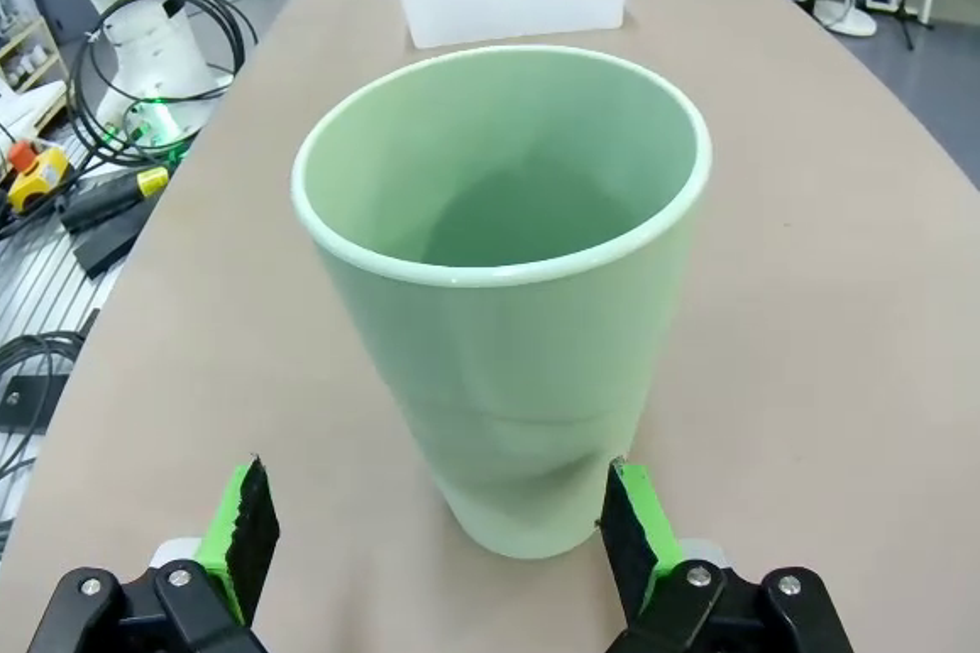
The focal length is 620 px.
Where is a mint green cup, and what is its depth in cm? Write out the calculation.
Location: (496, 198)
Edge pixels: (443, 56), (635, 431)
Span in pixels = √((635 - 443)² + (431 - 56)²) = 421 px
Actual span ≈ 11.1 cm
Distance from the camera = focal length × actual span / span in pixels = 620 × 11.1 / 421 = 16.3 cm
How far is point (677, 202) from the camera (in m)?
0.100
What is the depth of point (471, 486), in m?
0.167
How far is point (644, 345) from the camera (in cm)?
12.3
